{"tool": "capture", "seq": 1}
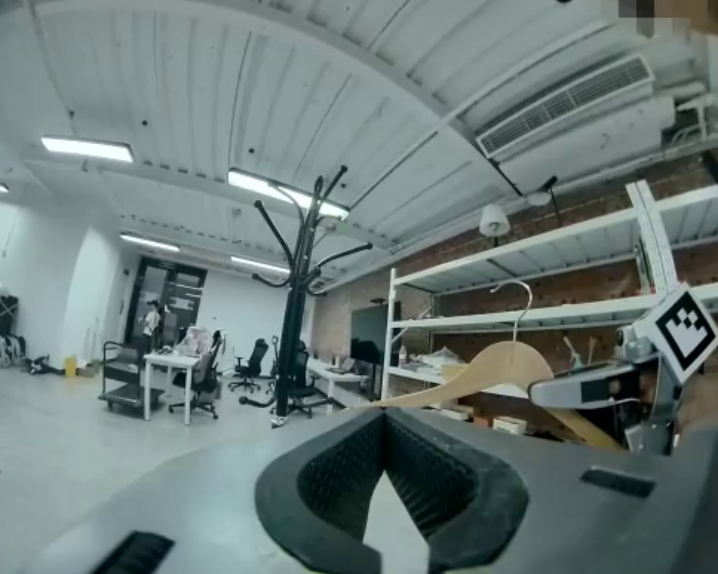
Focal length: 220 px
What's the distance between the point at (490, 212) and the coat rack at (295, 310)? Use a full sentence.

The 3D distance between the point at (490, 212) and the coat rack at (295, 310) comes to 1.49 m.

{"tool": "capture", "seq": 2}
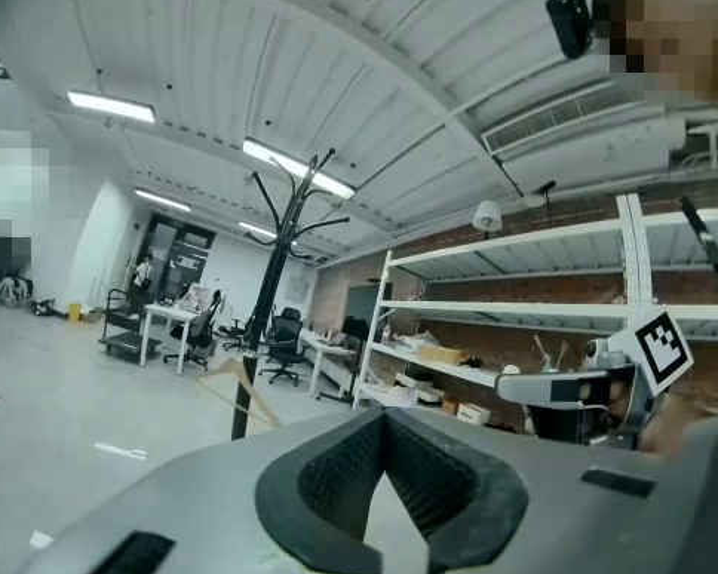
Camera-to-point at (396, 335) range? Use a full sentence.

The estimated depth of the point at (396, 335) from the camera is 2.15 m.

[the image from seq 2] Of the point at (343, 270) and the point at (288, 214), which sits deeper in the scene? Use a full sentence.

Of the point at (343, 270) and the point at (288, 214), the more remote from the camera is the point at (343, 270).

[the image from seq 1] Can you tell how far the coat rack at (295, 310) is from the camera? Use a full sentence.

Along the camera's viewing axis, the coat rack at (295, 310) is 0.60 m out.

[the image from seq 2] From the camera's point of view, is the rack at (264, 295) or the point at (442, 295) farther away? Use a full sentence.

Ranking the point at (442, 295) and the rack at (264, 295) by depth, the farther comes out as the point at (442, 295).

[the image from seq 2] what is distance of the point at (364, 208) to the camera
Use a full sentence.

As far as I can tell, the point at (364, 208) is 3.29 m from the camera.

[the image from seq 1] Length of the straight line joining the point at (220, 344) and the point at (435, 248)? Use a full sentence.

The Euclidean distance from the point at (220, 344) to the point at (435, 248) measures 3.07 m.

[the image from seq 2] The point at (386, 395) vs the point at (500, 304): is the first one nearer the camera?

no

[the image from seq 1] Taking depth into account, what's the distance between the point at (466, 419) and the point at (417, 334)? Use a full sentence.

As the crow flies, the point at (466, 419) to the point at (417, 334) is 1.17 m.

